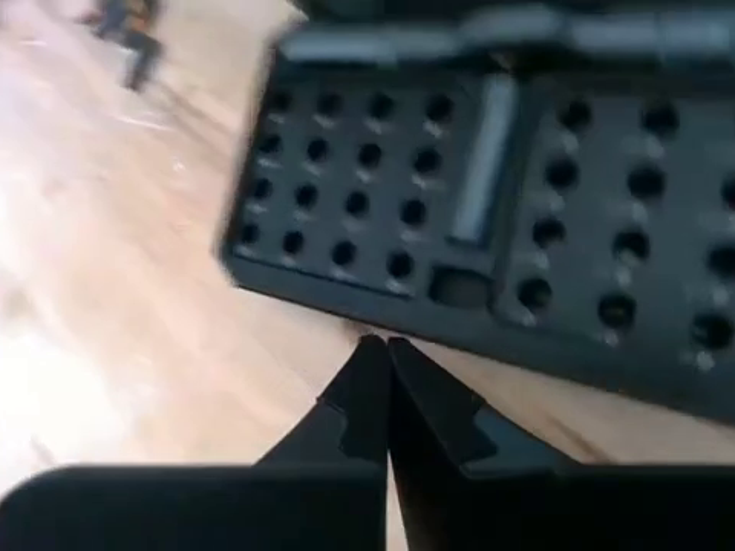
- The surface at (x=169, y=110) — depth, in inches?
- roughly 8.1 in
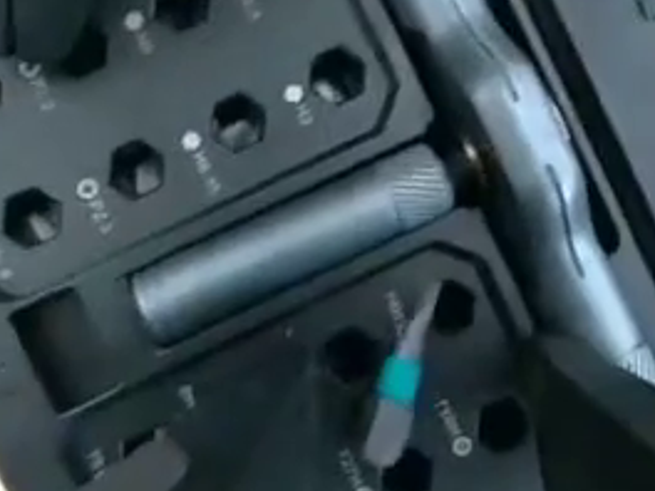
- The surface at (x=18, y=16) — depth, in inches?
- roughly 3.9 in
